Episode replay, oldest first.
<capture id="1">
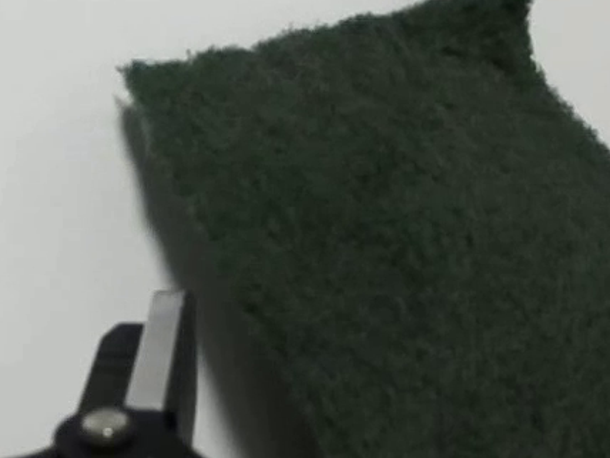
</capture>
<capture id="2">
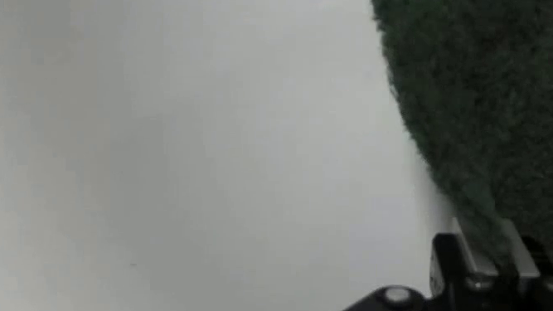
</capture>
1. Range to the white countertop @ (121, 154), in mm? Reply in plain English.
The range from the camera to the white countertop @ (121, 154) is 189 millimetres.
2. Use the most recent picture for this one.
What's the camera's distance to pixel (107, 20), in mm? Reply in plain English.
Pixel (107, 20) sits 180 millimetres from the camera.
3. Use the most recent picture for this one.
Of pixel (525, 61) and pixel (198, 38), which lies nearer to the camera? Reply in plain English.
Measured from the camera, the closer of pixel (525, 61) and pixel (198, 38) is pixel (525, 61).
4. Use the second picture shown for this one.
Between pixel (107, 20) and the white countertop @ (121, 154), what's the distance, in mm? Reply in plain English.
The distance of pixel (107, 20) from the white countertop @ (121, 154) is about 40 millimetres.
